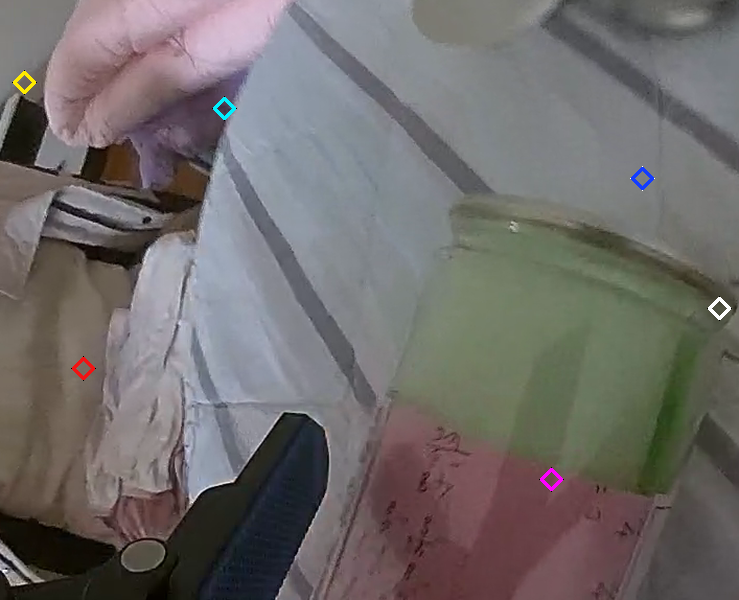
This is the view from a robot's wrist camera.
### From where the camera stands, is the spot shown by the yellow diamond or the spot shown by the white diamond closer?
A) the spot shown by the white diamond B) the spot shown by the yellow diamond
A

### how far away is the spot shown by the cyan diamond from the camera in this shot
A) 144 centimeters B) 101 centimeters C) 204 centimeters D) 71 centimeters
B

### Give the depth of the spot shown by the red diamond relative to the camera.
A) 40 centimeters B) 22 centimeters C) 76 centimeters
C

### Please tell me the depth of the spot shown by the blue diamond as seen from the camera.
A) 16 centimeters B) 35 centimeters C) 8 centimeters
A

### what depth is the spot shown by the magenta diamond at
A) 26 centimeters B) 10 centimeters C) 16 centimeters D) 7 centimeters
B

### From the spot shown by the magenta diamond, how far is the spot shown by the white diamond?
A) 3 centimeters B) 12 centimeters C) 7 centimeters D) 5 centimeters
D

